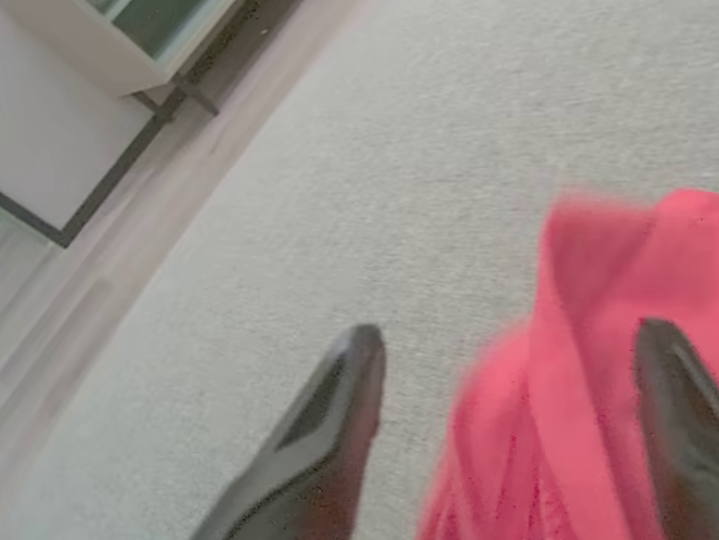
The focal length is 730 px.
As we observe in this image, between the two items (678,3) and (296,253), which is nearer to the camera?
(678,3)

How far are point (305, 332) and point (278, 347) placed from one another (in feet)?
0.055

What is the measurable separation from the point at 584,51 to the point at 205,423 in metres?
0.231

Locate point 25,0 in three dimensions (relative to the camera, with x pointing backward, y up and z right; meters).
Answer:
(-1.925, 0.644, -0.786)

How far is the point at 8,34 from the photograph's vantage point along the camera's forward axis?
2067mm

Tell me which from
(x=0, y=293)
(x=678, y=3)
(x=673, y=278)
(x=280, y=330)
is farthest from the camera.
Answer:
(x=0, y=293)

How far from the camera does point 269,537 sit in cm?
7.8

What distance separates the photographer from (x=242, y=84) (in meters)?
2.060

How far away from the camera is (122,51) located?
1953mm

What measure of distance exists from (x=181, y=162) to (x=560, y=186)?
1.844m

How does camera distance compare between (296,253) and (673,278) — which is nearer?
(673,278)

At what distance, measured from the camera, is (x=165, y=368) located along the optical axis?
0.415 metres

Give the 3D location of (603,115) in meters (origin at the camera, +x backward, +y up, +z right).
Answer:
(-0.254, 0.056, 0.087)

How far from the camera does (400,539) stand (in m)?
0.215

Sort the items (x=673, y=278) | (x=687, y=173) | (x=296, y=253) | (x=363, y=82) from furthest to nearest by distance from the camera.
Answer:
(x=363, y=82)
(x=296, y=253)
(x=687, y=173)
(x=673, y=278)

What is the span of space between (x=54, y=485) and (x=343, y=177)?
0.813 ft

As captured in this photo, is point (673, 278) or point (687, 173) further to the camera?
point (687, 173)

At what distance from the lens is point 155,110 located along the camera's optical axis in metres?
2.292

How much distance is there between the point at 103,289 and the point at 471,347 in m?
1.717

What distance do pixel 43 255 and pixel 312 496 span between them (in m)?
2.413

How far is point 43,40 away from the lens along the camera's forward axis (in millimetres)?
2095

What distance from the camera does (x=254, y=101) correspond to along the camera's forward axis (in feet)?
6.229

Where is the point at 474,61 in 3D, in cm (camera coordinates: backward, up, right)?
(-35.8, 10.3, 5.7)
